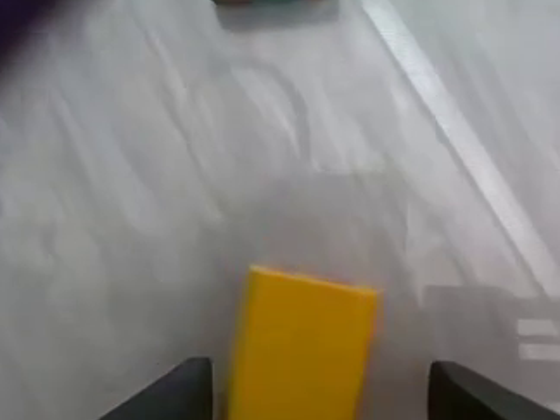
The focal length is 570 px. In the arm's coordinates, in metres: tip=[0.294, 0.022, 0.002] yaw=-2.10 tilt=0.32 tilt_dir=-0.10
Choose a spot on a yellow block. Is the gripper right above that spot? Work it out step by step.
Yellow block: at (287, 410)
Where the gripper would land: (322, 387)
Error right in the picture ≈ -0.006 m
Error up in the picture ≈ -0.004 m
Picture right, in the arm's axes = (cos(yaw), sin(yaw)) = (cos(-2.10), sin(-2.10)) = (-0.505, -0.863)
Picture up, in the arm's axes = (-sin(yaw), cos(yaw)) = (0.863, -0.505)
Move = error right · picture right + error up · picture up = -0.006 · (-0.505, -0.863) + (-0.004) · (0.863, -0.505) = (0.000, 0.007) m
Goal = tip + move = (0.294, 0.022) + (0.000, 0.007) = (0.294, 0.029) m
Distance to move = √(0.000² + 0.007²) = 0.007 m
Lined up (within 0.02 m)? 0.007 < 0.02, so yes
